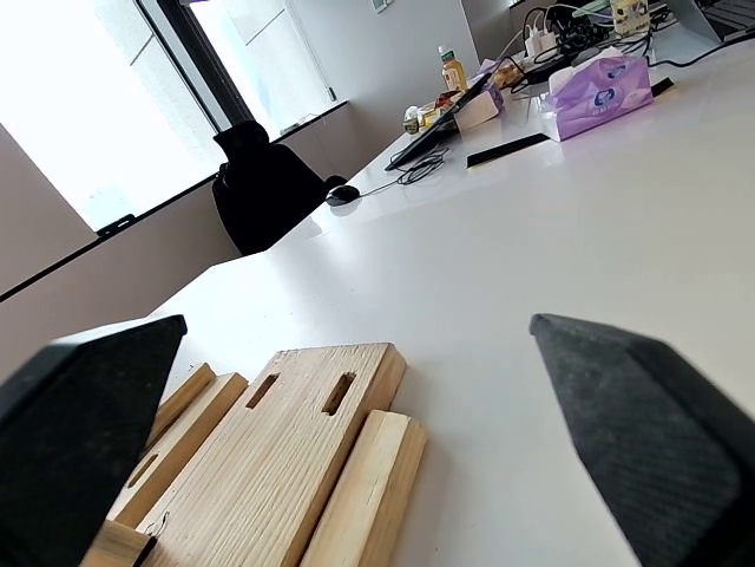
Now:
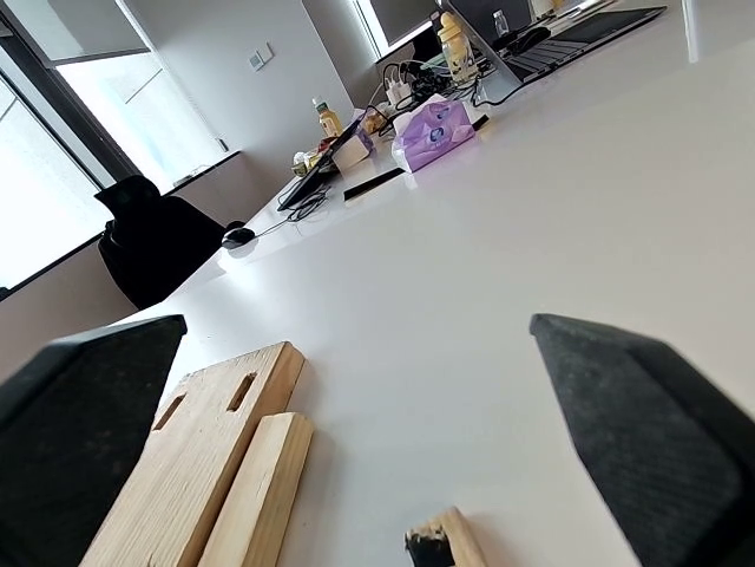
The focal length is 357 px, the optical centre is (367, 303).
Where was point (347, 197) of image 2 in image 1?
[471, 163]
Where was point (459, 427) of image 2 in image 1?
hidden
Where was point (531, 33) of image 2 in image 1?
out of view
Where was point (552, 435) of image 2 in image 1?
out of view
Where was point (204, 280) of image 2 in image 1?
[301, 238]
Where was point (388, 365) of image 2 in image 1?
[524, 382]
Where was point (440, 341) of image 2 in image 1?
hidden
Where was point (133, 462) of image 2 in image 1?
on the gripper
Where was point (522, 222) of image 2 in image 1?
[730, 227]
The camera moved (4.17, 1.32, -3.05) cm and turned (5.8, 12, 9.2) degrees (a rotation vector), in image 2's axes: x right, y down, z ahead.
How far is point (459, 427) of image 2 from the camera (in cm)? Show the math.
Same point in image 1: hidden, so can't triangulate
Estimated depth ≈ 19.0 cm
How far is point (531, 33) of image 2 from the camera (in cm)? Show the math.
Same point in image 1: out of view, so can't triangulate
Estimated depth ≈ 102.8 cm
